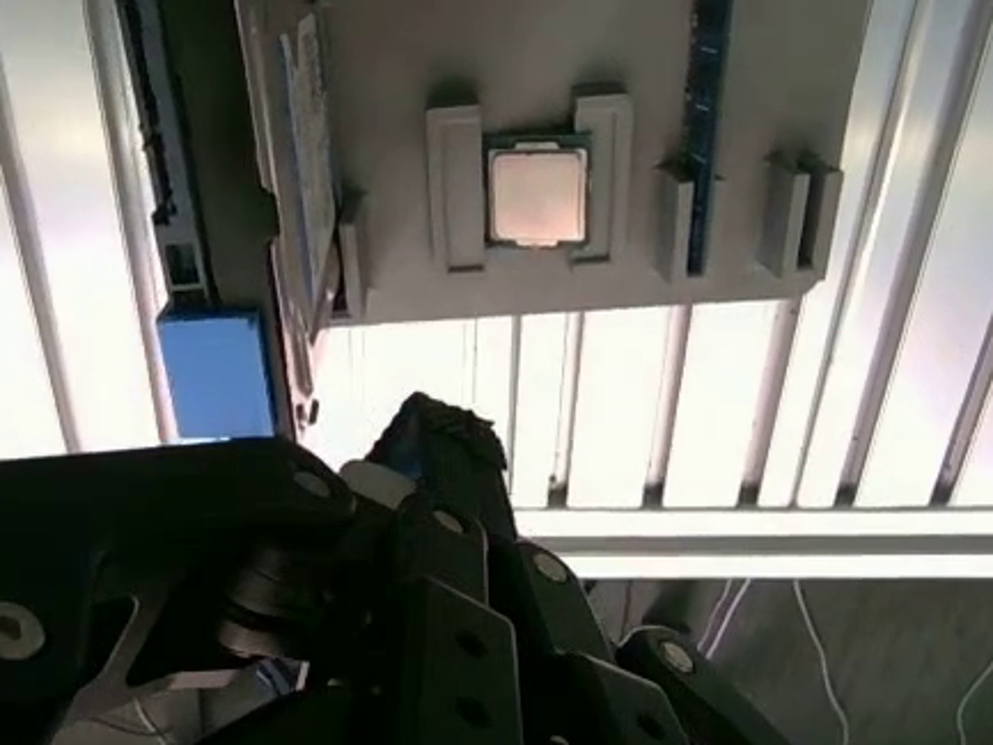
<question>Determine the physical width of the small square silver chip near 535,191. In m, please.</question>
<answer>Approximately 0.031 m</answer>
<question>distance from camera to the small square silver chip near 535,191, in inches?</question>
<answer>Approximately 11.8 in</answer>
